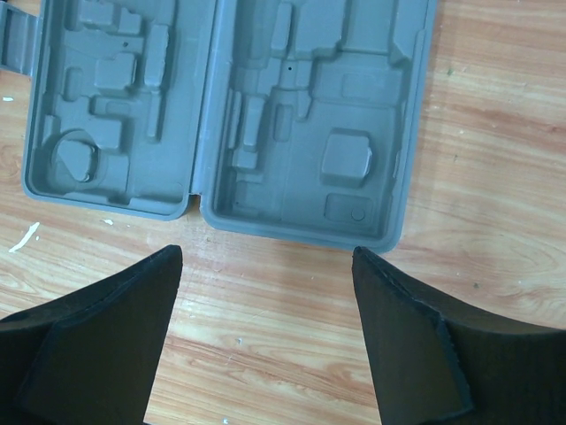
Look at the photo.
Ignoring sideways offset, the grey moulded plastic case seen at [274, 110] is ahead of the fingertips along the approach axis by 11 centimeters.
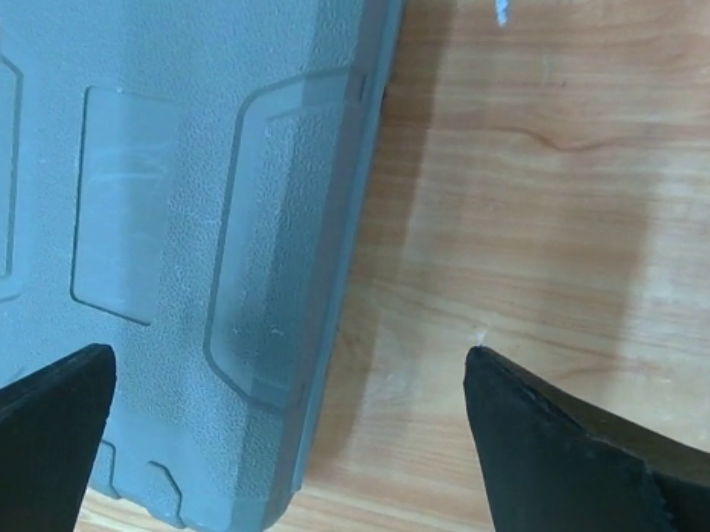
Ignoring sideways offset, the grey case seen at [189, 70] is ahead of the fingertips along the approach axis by 6 centimeters.
